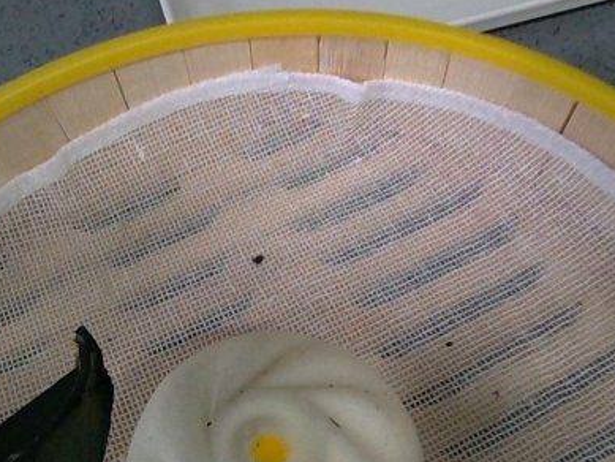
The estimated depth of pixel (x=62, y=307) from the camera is 15.6 centimeters.
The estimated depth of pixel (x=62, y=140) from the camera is 16.0 centimeters.
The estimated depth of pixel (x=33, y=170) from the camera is 15.9 centimeters.
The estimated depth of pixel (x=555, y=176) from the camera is 16.1 centimeters.
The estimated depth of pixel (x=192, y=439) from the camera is 11.0 centimeters.
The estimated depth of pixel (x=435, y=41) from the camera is 15.5 centimeters.
